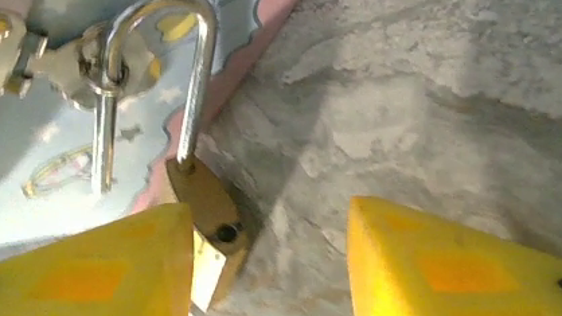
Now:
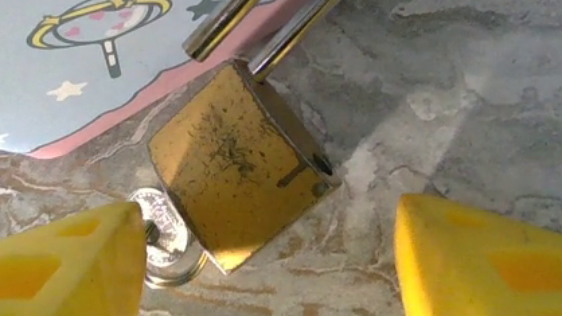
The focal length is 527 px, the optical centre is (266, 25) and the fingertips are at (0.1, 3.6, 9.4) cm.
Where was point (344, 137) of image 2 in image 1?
[267, 195]
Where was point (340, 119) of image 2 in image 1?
[264, 180]
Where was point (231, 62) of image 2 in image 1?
[165, 162]
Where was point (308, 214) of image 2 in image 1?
[256, 258]
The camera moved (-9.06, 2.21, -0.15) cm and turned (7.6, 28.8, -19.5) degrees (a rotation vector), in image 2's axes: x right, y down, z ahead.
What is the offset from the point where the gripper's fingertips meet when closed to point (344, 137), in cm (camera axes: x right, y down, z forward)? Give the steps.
Match in image 1: (267, 195)
Lens distortion: small
With the camera's turn undone = (267, 195) rotated by (-7.6, -28.8, 19.5) degrees = (-117, 251)
Shift in x = -117 - 344 = -461 px
Pixels from centre = -117 - 266 = -383 px
Depth = (focal length × move right - pixels from centre × move ahead) / shift = (527 × (-9.06) - (-383) × (-0.15)) / (-461) = (-4774.62 - 57.45) / (-461) = -4832.07 / (-461) = 10.5 cm
Right of the camera = (x - centre x) × depth / focal length = (344 - 266) × 10.5 / 527 = 1.6 cm
Down from the camera = (y - centre y) × depth / focal length = (137 - 25) × 10.5 / 527 = 2.2 cm
From the fingertips = (right, down, depth) - fingertips = (1.6, 2.2, 10.5) - (0.1, 3.6, 9.4) = (1.5, -1.4, 1.1) cm
If I closed now, would that point be between the fingertips? no
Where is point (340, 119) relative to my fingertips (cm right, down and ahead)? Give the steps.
Match in image 1: (264, 180)
Lens distortion: small
With the camera's turn undone = (264, 180) rotated by (-7.6, -28.8, 19.5) degrees = (-113, 231)
Shift in x = -113 - 340 = -453 px
Pixels from centre = -113 - 266 = -379 px
Depth = (focal length × move right - pixels from centre × move ahead) / shift = (527 × (-9.06) - (-379) × (-0.15)) / (-453) = (-4774.62 - 56.85) / (-453) = -4831.47 / (-453) = 10.7 cm
Right of the camera = (x - centre x) × depth / focal length = (340 - 266) × 10.7 / 527 = 1.5 cm
Down from the camera = (y - centre y) × depth / focal length = (119 - 25) × 10.7 / 527 = 1.9 cm
From the fingertips = (right, down, depth) - fingertips = (1.5, 1.9, 10.7) - (0.1, 3.6, 9.4) = (1.4, -1.7, 1.3) cm
If I closed now, would that point be between the fingertips? no
